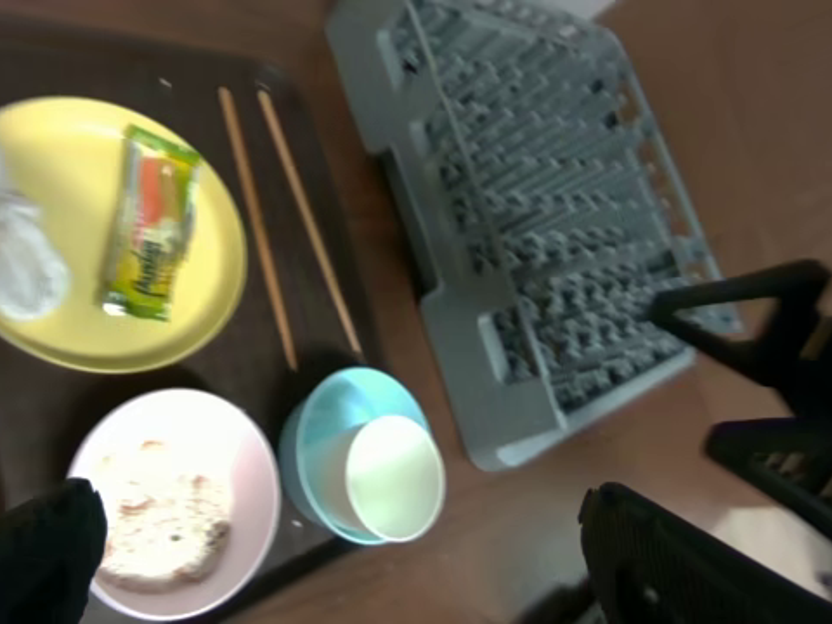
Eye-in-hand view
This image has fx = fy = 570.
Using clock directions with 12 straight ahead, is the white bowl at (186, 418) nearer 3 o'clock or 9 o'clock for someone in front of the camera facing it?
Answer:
3 o'clock
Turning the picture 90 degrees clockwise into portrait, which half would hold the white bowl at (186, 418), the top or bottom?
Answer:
top
